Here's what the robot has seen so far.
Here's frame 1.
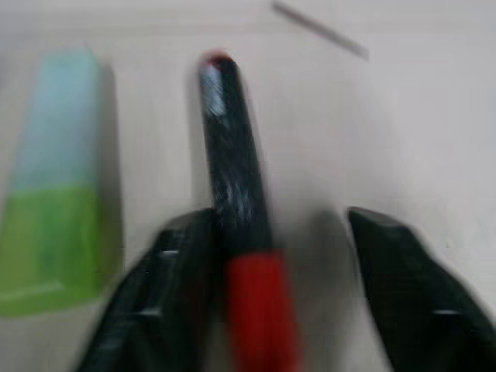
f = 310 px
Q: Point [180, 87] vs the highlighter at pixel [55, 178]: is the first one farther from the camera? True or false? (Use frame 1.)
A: true
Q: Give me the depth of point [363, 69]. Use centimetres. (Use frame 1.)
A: about 14 cm
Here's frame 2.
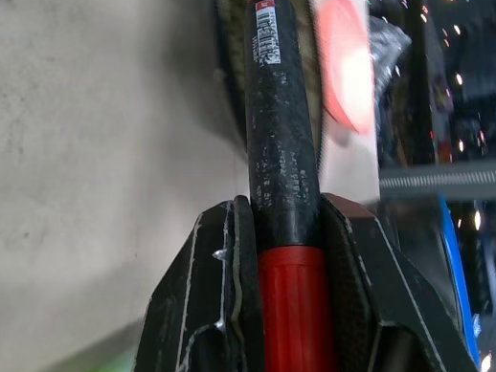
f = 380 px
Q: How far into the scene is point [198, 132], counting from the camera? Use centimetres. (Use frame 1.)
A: about 12 cm
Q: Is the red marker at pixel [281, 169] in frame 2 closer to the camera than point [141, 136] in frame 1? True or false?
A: true
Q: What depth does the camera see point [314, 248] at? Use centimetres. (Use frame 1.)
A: about 10 cm
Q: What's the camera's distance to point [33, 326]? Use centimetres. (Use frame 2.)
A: about 15 cm
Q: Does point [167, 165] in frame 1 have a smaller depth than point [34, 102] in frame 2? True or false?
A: true
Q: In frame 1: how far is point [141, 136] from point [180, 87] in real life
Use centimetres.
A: about 3 cm
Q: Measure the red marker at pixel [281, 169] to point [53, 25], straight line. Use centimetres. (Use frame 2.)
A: about 13 cm
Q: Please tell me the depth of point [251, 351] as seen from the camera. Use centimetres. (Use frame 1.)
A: about 8 cm
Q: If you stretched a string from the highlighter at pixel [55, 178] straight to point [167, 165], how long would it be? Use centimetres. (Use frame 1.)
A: about 4 cm
